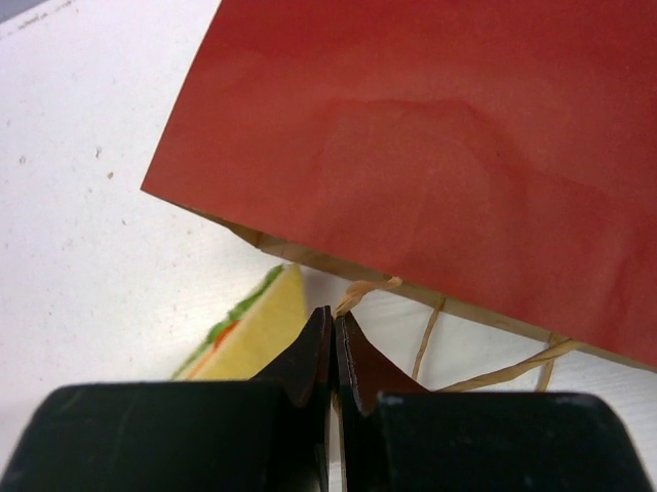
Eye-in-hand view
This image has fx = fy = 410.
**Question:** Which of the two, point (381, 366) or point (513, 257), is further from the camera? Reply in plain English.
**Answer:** Looking at point (381, 366) and point (513, 257), the one further back is point (513, 257).

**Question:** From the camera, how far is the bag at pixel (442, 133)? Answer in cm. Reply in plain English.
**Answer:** The distance from the camera to the bag at pixel (442, 133) comes out to 16.7 centimeters.

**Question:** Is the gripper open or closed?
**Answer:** Closed, with its tips together

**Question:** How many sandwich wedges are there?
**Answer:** Just one

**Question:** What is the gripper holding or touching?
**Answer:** It is gripping a twisted tan cord handle.

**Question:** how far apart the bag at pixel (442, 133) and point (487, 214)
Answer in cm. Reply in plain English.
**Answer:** The bag at pixel (442, 133) and point (487, 214) sit about 3.8 centimeters from each other.

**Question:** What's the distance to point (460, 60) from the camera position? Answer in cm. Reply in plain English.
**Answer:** Measured from the camera, point (460, 60) is 16.7 centimeters away.

